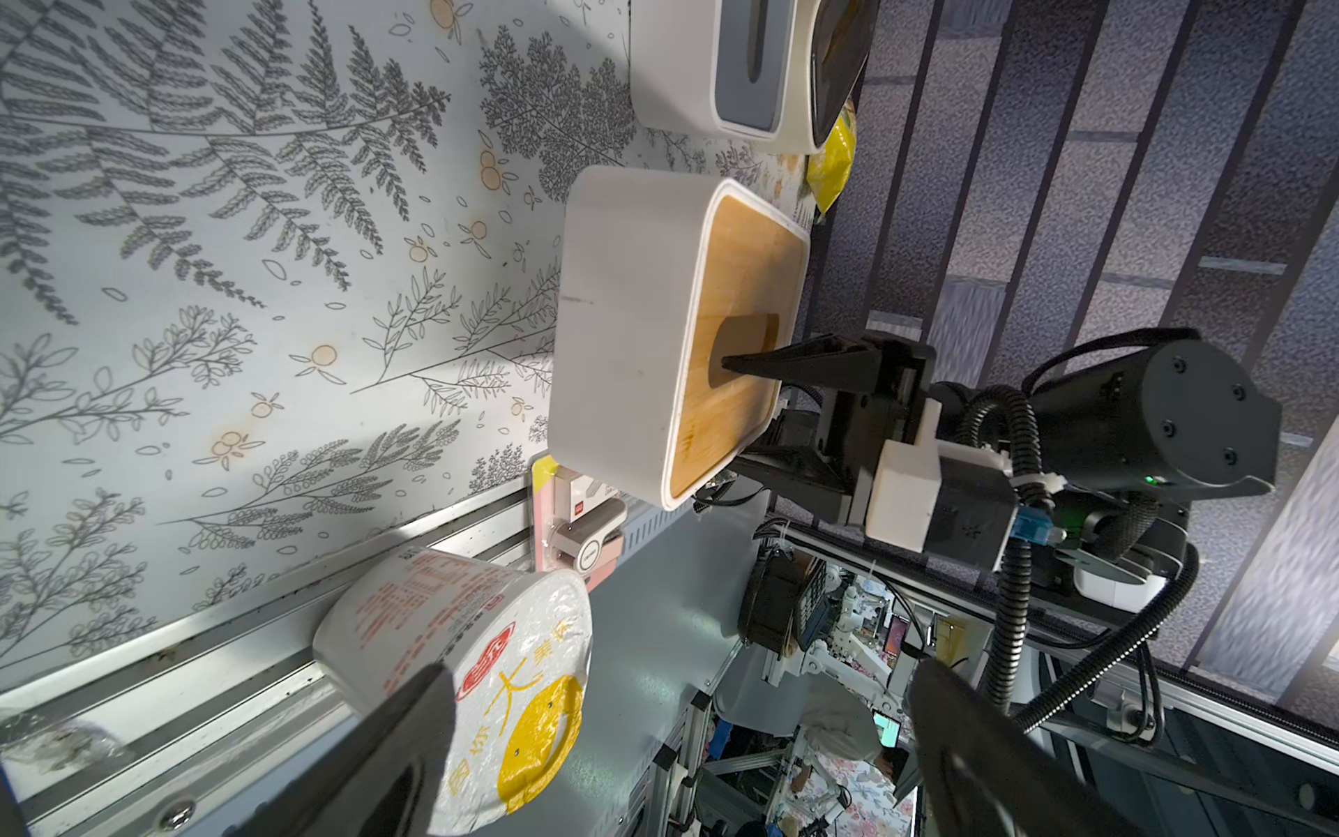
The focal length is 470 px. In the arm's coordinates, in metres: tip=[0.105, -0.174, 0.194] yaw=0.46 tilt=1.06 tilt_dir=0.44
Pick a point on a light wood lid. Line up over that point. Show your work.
Light wood lid: at (731, 289)
Going straight down, the gripper lands at: (250, 444)
Gap right in the picture ≈ 0.137 m
Gap up in the picture ≈ 0.040 m
Picture right, in the arm's axes = (cos(yaw), sin(yaw)) = (cos(0.46), sin(0.46)) = (0.896, 0.444)
Picture up, in the arm's axes = (-sin(yaw), cos(yaw)) = (-0.444, 0.896)
Move = gap right * picture right + gap up * picture up = 0.137 * (0.896, 0.444) + 0.040 * (-0.444, 0.896) = (0.105, 0.097) m
Goal = tip + move = (0.105, -0.174) + (0.105, 0.097) = (0.210, -0.077) m
Length of the move = sqrt(0.105^2 + 0.097^2) = 0.143 m
Already lined up (within 0.02 m)? 0.143 >= 0.02, so no
